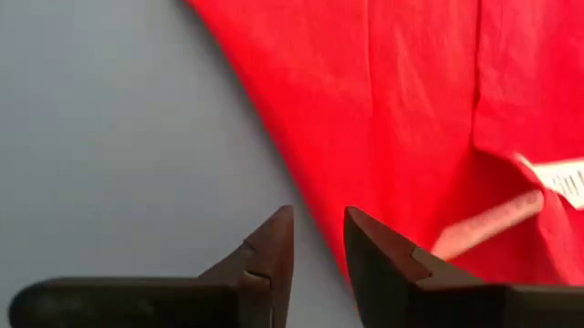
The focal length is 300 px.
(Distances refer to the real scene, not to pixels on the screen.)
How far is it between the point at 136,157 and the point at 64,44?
0.050m

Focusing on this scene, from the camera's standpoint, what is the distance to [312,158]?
0.139 metres

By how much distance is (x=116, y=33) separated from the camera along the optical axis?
0.118 metres

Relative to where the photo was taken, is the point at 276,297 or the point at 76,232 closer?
the point at 276,297

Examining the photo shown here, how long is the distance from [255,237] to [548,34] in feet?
0.793

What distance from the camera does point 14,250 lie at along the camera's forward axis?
0.103m

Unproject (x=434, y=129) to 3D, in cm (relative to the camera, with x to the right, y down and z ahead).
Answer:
(8.0, -2.0, 16.7)

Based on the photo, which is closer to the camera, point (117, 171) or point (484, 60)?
point (117, 171)

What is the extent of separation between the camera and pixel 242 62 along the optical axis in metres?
0.131

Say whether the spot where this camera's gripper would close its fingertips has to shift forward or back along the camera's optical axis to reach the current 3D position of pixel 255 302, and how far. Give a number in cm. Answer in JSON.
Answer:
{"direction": "back", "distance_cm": 6.8}

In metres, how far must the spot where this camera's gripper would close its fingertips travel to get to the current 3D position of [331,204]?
0.032

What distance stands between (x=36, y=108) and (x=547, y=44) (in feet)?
0.936

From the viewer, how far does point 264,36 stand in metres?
0.134

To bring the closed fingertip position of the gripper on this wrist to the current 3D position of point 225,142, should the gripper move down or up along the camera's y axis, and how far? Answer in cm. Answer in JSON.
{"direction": "up", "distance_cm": 2.8}

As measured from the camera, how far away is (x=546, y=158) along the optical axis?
0.191 meters

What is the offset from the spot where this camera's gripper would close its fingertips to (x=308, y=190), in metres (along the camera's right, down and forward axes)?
(-0.004, -0.007, 0.029)

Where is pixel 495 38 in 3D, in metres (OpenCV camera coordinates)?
(0.126, -0.079, 0.183)

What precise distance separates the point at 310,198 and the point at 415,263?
77mm

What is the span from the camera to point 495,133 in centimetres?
17.8

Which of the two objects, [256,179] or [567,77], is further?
[567,77]

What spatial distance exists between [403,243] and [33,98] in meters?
0.136

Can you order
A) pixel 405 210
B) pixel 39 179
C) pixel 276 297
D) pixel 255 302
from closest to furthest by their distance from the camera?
pixel 255 302 → pixel 276 297 → pixel 39 179 → pixel 405 210

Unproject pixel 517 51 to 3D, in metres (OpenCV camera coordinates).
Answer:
(0.144, -0.074, 0.188)

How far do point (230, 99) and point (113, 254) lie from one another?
3.06 inches

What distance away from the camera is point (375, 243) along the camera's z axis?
7.5 centimetres

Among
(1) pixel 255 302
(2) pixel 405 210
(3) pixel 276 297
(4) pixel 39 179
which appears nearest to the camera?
(1) pixel 255 302

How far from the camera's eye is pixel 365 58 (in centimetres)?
15.3
